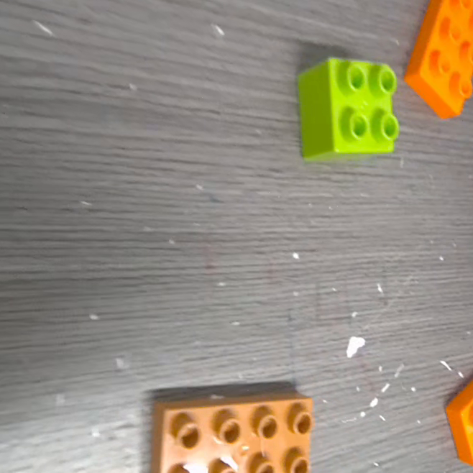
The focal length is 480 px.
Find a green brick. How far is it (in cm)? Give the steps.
Location: (343, 90)
Edges: (299, 111), (391, 105)
Size in the image = sqrt((391 - 299)**2 + (111 - 105)**2) = 92 px
Real size ~ 3.6 cm
Distance = focal length * real size / size in the image = 480 * 3.6 / 92 = 18.8 cm
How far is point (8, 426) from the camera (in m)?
0.144
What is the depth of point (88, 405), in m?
0.155
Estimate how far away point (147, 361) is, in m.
0.165
